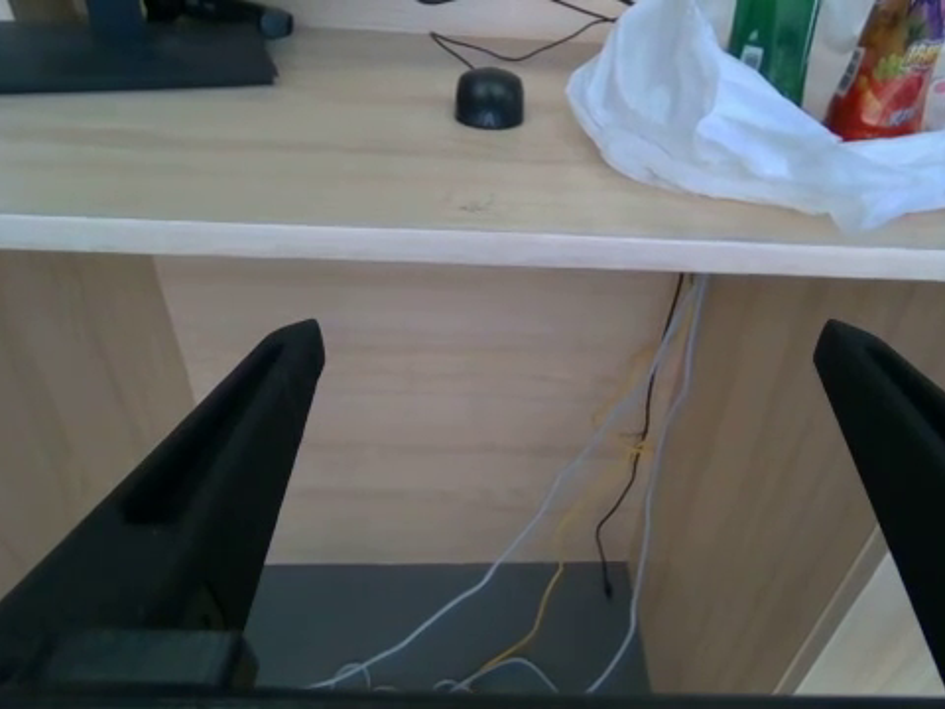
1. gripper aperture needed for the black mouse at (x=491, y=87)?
5 cm
